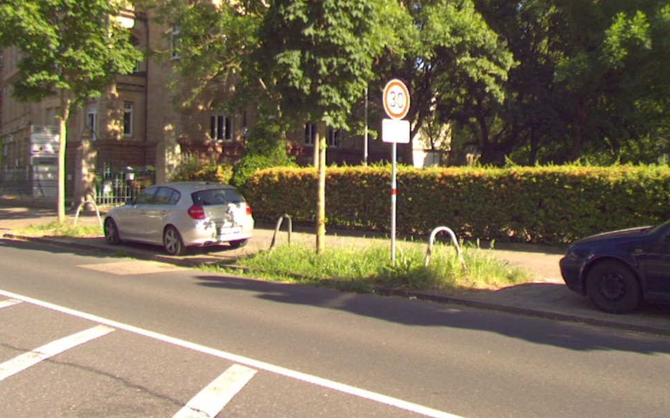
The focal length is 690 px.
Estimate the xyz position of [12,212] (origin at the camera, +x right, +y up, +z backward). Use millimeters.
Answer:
(-13209, -88, -28825)

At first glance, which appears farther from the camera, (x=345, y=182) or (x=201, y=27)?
(x=201, y=27)

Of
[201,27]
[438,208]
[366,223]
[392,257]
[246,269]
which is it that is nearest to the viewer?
[392,257]

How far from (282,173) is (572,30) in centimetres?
1669

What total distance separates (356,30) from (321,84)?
1.10 m

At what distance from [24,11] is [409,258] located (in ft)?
38.2

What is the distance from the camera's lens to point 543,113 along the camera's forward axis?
99.1 feet

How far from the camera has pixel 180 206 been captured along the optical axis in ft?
45.0

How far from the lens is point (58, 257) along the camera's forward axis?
1446 centimetres

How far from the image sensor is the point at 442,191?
15.1 m

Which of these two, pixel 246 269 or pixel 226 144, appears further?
pixel 226 144

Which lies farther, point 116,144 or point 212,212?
point 116,144

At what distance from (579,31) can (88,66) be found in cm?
1830

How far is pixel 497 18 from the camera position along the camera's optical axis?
112ft

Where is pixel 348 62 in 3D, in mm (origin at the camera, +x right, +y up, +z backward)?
(228, 2350, -11109)

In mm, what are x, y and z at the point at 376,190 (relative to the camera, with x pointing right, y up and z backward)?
(1011, 439, -16370)

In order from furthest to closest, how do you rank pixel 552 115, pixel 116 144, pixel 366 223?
pixel 116 144
pixel 552 115
pixel 366 223

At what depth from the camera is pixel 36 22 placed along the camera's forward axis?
55.3 ft

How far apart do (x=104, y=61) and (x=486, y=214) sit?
11151mm

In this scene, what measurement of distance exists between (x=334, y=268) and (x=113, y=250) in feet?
21.0

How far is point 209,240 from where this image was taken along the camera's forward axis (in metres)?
13.5

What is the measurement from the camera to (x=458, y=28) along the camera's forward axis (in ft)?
74.8

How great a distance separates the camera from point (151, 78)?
34.4m
